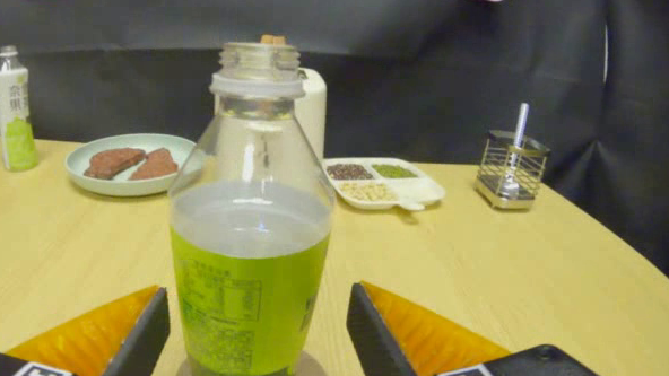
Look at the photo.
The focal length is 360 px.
Seen from the camera, pixel 493,50 lies at a depth of 27 inches.
Looking through the camera, pixel 46,156 is about 19 inches away.
Looking at pixel 396,290 and pixel 268,338, the camera sits closer to pixel 268,338.
Pixel 520,331 is at a depth of 10 inches.
Along the optical axis, pixel 526,106 lies beyond pixel 364,246 by 6 inches.
Going straight from pixel 364,246 to pixel 493,50 covers 24 inches.
